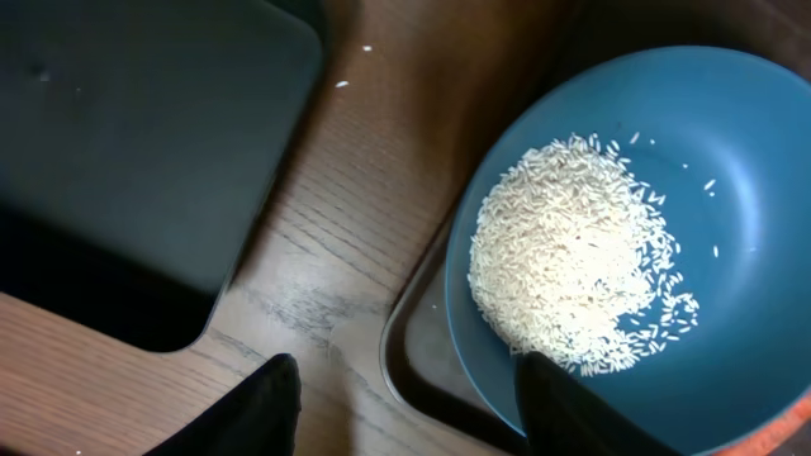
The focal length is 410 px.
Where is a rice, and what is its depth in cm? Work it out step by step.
Position in the image: (570, 238)
Edge pixels: (478, 305), (665, 219)
Apparent size = sqrt((665 - 478)**2 + (305 - 219)**2) = 206 px
Physical size ~ 11.4 cm
Distance from the camera = focal length * physical size / apparent size = 410 * 11.4 / 206 = 22.7 cm
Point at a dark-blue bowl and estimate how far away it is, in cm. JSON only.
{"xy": [707, 100], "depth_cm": 19.7}
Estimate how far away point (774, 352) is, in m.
0.21
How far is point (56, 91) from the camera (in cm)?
20.7
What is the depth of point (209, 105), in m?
0.21
